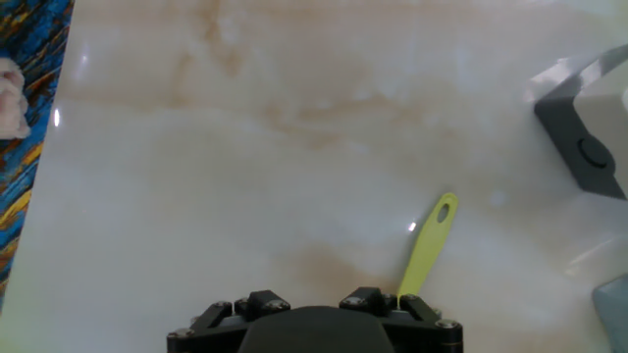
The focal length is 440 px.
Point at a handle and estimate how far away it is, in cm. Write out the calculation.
Location: (435, 230)
Edge pixels: (416, 241), (439, 251)
Size in the image = √((439 - 416)² + (251 - 241)²) = 25 px
True size ≈ 1.7 cm
Distance from the camera = focal length × true size / size in the image = 440 × 1.7 / 25 = 29.9 cm
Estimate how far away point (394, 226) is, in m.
0.300
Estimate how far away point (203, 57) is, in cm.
28.0
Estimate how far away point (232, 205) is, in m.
0.291
